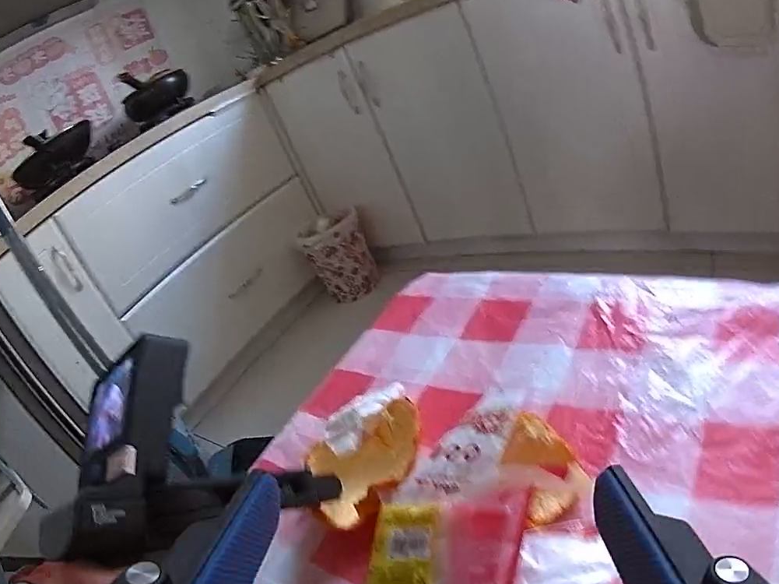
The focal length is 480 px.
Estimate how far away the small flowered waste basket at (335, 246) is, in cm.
154.8
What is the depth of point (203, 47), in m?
1.60
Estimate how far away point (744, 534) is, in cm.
20.6
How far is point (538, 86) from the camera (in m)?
0.98
